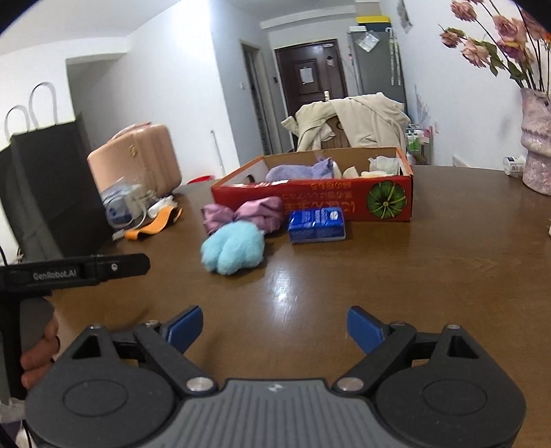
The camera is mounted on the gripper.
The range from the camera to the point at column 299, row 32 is 335.5 centimeters.
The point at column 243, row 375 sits 19.2 centimeters from the camera.
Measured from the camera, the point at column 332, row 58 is 355.2 centimeters away.
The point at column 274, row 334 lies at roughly 22.6 centimeters from the camera.
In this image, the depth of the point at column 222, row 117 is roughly 262.0 centimeters.
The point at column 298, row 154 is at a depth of 57.3 centimeters.
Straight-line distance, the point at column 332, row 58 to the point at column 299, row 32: 78.9 centimeters.
